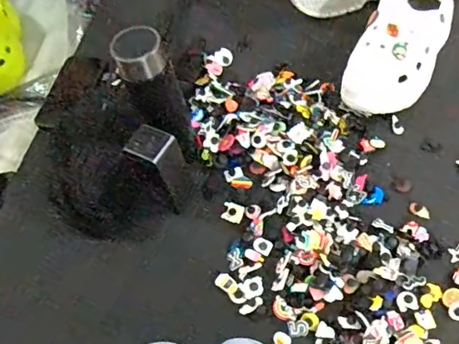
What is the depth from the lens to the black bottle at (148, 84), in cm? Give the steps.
Edge pixels: (135, 25), (187, 158)
Real size parallel to the image plane ≈ 19.7 cm
Size in the image = √((187 − 135)² + (158 − 25)²) = 143 px
Focal length ≈ 460 px
Distance = focal length × real size ÷ size in the image = 460 × 19.7 ÷ 143 = 63.4 cm
